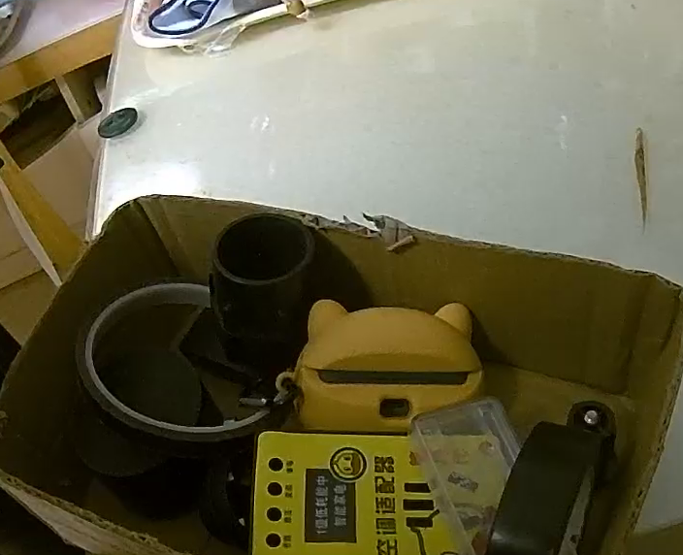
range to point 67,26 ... 86 cm.
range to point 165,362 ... 28 cm.
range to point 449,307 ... 27 cm.
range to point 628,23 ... 46 cm.
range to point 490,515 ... 22 cm.
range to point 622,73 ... 42 cm.
